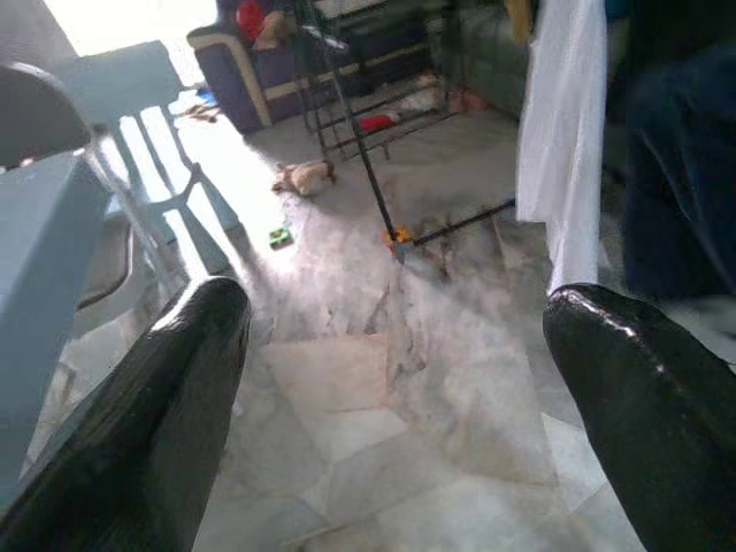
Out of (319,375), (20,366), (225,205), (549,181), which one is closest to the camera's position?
(20,366)

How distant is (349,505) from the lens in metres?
0.837

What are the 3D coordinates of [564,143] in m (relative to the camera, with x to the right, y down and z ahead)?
(0.302, -0.205, 0.731)

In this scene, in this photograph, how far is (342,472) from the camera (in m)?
0.883

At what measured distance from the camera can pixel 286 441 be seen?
0.954 metres

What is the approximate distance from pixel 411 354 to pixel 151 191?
880mm

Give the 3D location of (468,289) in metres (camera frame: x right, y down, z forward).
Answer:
(0.239, 0.037, 1.153)

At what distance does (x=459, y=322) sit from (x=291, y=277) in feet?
1.693

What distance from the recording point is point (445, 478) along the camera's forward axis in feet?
2.728

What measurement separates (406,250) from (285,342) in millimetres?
414

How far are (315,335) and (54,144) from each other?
67.2cm

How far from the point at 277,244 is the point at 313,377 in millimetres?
562

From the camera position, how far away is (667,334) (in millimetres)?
72

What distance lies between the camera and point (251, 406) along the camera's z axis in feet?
3.405

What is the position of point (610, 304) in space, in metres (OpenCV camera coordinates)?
(0.043, 0.005, 0.084)

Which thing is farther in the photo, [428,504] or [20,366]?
[428,504]

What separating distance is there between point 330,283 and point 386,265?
0.162 m

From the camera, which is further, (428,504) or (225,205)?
(225,205)

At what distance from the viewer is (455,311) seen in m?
1.109

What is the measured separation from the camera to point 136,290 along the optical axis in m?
0.826

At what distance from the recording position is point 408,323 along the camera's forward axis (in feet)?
3.656

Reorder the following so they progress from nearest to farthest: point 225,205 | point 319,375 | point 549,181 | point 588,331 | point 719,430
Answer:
point 719,430 < point 588,331 < point 549,181 < point 319,375 < point 225,205

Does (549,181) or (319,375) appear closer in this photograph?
(549,181)
